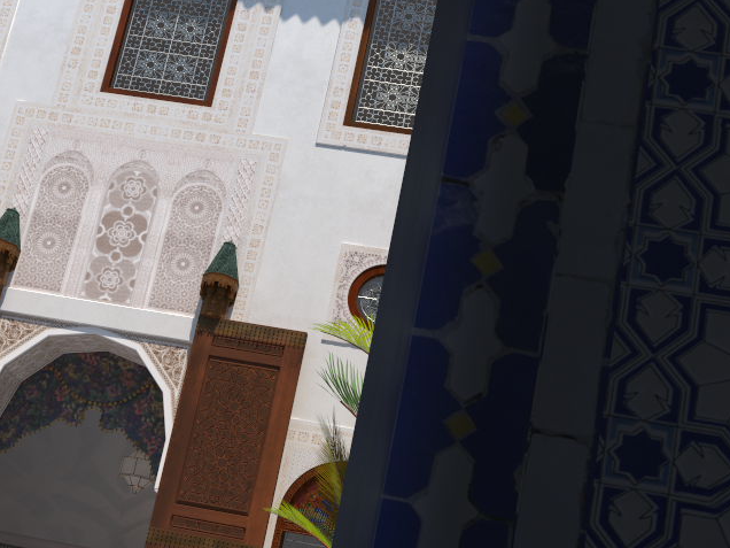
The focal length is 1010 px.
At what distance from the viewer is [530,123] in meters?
0.31

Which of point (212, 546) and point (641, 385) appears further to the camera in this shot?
point (212, 546)

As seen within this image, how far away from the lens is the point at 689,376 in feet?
0.92

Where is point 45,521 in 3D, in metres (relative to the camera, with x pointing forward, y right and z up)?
(7.14, -2.36, -1.79)

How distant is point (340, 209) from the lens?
5.55 meters

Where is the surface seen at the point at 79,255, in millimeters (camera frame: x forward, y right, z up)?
(5460, -1533, 100)

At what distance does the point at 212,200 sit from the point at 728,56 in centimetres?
535

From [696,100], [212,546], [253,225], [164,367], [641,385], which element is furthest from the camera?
[253,225]

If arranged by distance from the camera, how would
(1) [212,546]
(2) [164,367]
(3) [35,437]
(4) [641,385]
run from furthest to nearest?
(3) [35,437], (2) [164,367], (1) [212,546], (4) [641,385]

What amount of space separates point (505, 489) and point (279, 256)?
17.1ft

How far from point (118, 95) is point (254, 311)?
1.52 metres

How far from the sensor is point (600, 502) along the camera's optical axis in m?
0.27

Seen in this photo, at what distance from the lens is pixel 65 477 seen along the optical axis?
23.9 feet

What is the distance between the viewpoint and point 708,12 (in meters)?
0.33

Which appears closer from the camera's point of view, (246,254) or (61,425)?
(246,254)

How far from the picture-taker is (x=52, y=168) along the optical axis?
5.68m

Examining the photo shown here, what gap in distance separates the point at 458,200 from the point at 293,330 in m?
4.92

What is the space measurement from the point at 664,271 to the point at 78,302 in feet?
17.3

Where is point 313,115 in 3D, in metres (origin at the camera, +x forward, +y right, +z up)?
(5.79, -0.29, 0.85)

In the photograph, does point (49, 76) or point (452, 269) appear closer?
point (452, 269)

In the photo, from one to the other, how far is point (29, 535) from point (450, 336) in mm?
7488

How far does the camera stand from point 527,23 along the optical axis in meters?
0.33

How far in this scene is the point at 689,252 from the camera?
0.97 ft
